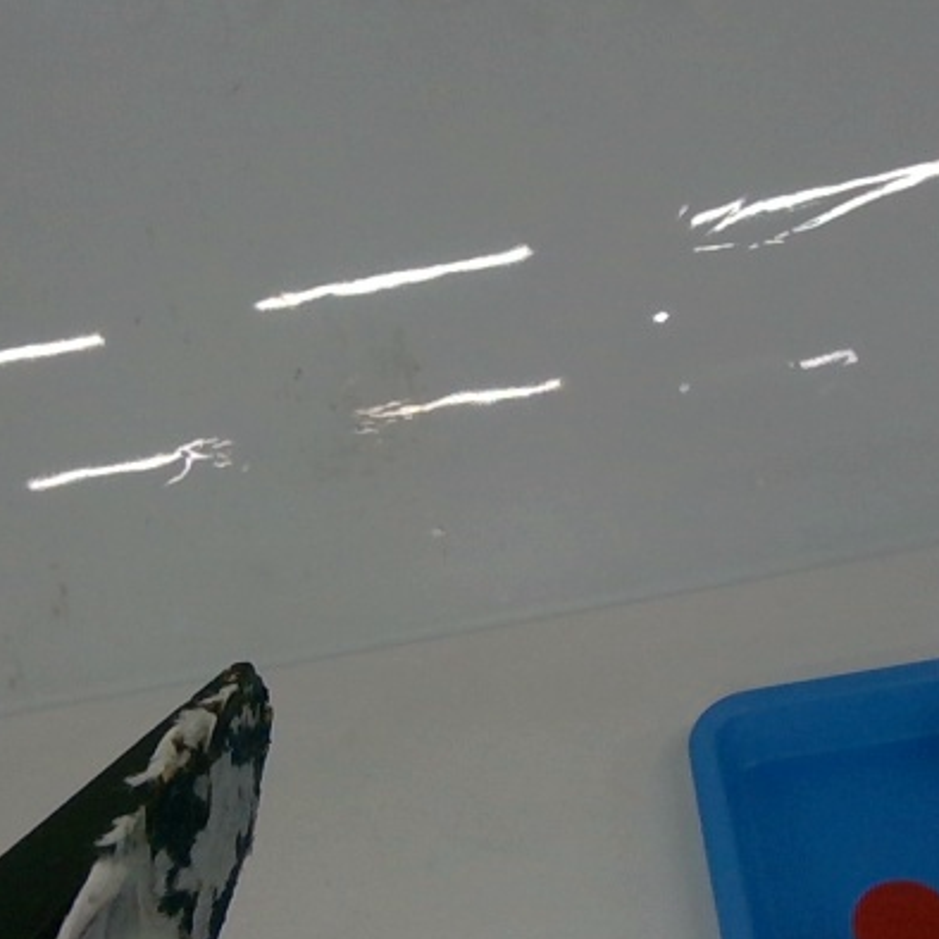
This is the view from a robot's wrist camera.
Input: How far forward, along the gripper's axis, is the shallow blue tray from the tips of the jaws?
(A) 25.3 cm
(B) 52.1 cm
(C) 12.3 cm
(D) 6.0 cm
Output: (A)
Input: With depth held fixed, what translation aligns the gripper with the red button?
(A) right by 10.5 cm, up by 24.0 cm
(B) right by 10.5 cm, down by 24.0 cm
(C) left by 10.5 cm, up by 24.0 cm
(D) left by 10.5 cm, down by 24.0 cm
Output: (B)
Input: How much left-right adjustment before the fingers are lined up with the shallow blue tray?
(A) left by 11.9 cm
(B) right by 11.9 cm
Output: (B)
